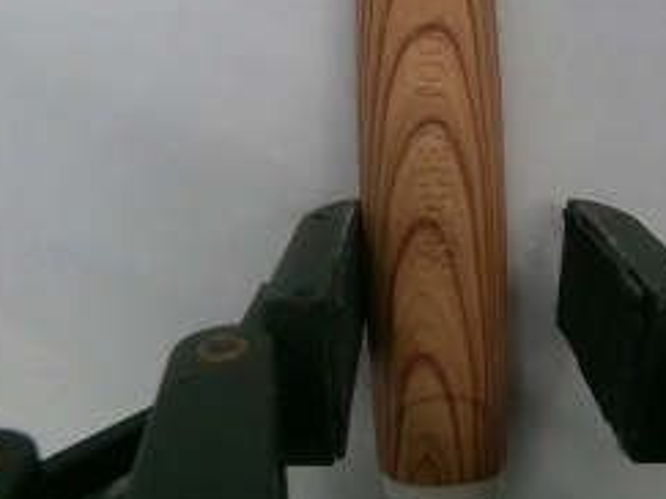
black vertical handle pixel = black vertical handle not found
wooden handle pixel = 431,176
